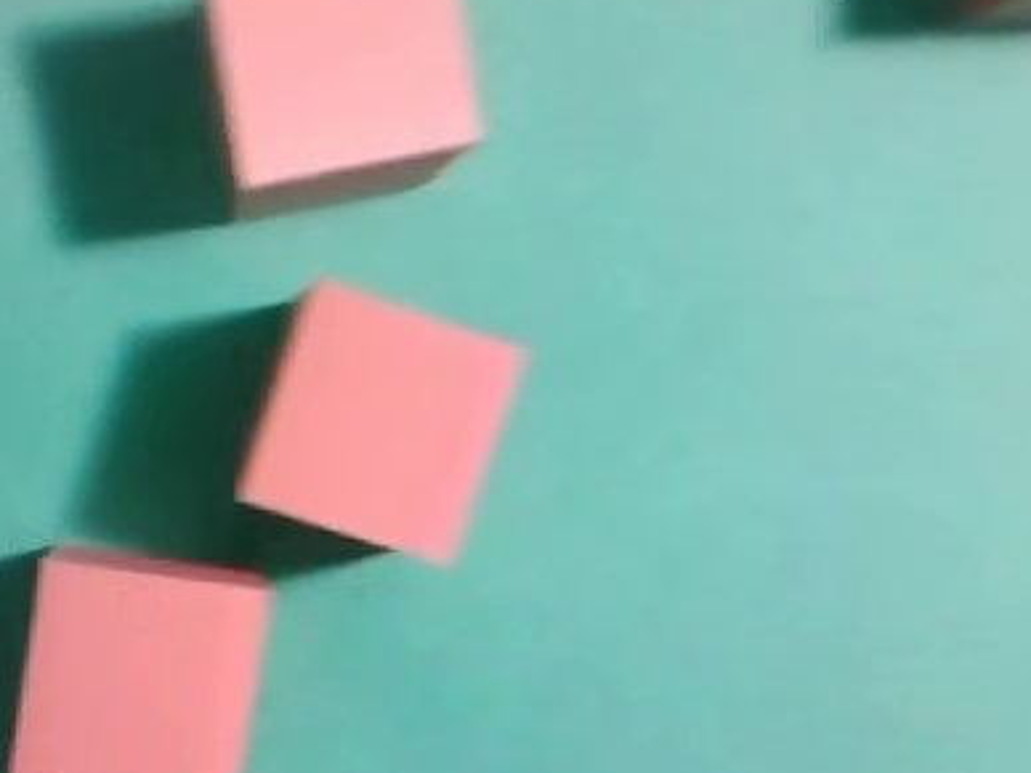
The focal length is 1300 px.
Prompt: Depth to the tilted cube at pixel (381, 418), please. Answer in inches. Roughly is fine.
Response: 7 inches

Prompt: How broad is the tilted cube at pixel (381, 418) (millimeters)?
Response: 30 millimeters

